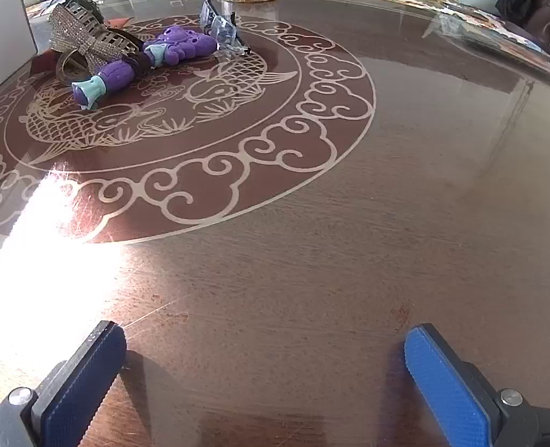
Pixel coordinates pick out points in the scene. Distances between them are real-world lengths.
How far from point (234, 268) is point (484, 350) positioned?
109 millimetres

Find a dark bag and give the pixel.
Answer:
(549, 14)

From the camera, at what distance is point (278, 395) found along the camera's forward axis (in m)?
0.100

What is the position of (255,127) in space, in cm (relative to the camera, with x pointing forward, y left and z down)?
(18.6, 1.1, -5.6)

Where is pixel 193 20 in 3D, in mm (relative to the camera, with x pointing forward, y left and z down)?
(320, 91, -234)

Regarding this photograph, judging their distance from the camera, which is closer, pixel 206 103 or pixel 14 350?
pixel 14 350

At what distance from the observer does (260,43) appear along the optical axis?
0.883ft

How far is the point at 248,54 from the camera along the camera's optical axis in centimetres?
25.1

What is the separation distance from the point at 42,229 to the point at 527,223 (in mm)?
263

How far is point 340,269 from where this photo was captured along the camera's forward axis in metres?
0.131

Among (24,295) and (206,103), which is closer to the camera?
(24,295)

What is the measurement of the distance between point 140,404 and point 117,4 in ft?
1.881

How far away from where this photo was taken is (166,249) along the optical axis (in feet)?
0.438

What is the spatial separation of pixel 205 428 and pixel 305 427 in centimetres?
3.3

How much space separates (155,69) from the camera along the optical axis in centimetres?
23.6

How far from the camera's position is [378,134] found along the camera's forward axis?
18.7 centimetres

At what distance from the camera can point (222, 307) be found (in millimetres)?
119

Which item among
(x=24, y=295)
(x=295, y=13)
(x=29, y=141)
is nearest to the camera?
(x=24, y=295)
